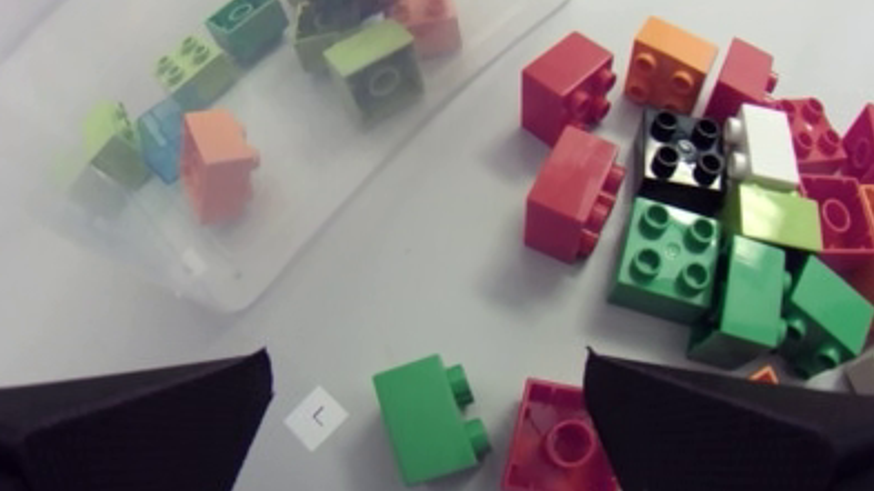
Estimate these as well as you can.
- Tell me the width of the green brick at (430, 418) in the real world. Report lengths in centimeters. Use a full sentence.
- For the green brick at (430, 418), the width is 2.1 centimeters.
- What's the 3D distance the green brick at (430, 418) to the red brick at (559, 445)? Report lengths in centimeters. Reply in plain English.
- Straight-line distance, the green brick at (430, 418) to the red brick at (559, 445): 3.8 centimeters.
